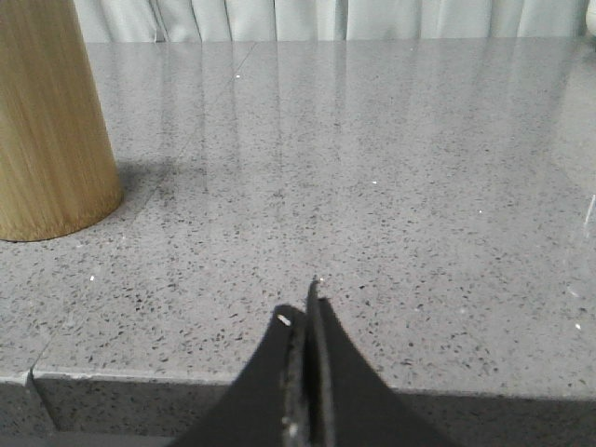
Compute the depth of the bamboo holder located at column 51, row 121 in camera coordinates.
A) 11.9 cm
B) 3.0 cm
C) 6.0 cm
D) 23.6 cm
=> D) 23.6 cm
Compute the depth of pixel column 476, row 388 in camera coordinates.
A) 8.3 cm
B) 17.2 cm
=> B) 17.2 cm
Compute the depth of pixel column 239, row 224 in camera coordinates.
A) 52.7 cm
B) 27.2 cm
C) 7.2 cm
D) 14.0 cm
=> B) 27.2 cm
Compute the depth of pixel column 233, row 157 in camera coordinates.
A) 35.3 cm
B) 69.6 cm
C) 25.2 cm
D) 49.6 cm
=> A) 35.3 cm
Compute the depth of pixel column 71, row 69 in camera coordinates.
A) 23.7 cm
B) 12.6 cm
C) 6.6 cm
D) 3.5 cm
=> A) 23.7 cm
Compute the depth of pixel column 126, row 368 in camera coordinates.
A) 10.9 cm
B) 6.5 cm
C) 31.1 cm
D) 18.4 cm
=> D) 18.4 cm
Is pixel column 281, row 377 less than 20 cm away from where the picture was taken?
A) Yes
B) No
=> A) Yes
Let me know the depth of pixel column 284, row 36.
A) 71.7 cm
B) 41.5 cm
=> A) 71.7 cm
